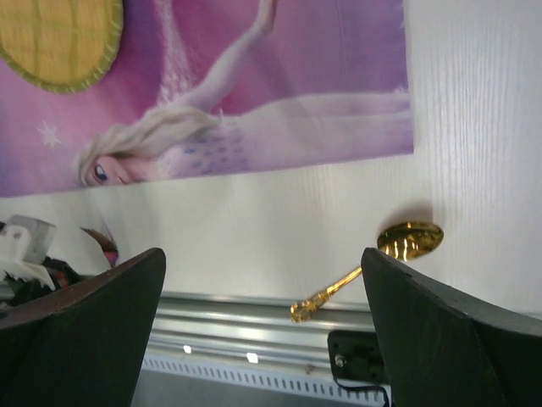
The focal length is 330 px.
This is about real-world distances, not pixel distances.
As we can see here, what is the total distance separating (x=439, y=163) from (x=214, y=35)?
0.222 meters

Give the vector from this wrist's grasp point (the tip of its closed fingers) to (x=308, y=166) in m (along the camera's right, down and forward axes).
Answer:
(0.039, -0.058, 0.164)

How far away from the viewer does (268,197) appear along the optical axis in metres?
0.341

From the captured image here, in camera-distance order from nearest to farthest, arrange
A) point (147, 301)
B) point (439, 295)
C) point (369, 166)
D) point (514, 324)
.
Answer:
point (514, 324) < point (439, 295) < point (147, 301) < point (369, 166)

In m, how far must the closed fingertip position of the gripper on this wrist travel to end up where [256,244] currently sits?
0.223

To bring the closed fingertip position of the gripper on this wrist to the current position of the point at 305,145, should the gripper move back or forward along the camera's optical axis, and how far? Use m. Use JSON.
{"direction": "forward", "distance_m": 0.154}

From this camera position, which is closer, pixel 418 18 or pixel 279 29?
pixel 418 18

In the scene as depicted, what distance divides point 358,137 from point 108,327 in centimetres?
24.5

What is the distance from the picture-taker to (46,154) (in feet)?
1.336

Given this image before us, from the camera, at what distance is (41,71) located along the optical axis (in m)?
0.341

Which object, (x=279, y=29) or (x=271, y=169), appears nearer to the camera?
(x=279, y=29)

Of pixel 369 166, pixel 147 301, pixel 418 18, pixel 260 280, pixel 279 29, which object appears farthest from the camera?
pixel 260 280

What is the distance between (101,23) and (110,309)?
0.308 metres

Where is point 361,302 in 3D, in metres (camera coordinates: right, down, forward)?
(0.099, 0.105, 0.362)

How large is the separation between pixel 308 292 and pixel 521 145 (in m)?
0.242

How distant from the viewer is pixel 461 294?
9.3cm

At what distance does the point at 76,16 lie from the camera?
1.028 feet

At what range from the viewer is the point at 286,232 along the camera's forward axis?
1.153 ft

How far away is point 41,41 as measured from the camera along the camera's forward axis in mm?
334

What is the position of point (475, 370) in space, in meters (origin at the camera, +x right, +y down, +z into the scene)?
(0.043, 0.035, 0.069)

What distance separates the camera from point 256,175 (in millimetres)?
334

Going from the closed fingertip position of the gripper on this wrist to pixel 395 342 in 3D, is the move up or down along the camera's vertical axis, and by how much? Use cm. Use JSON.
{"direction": "down", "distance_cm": 2.6}

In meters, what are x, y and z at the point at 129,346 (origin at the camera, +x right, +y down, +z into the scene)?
(-0.048, 0.047, 0.111)

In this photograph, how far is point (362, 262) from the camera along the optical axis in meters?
0.151

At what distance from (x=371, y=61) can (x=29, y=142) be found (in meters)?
0.409

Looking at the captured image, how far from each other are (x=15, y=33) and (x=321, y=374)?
1.680 feet

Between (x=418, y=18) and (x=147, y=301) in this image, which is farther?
(x=418, y=18)
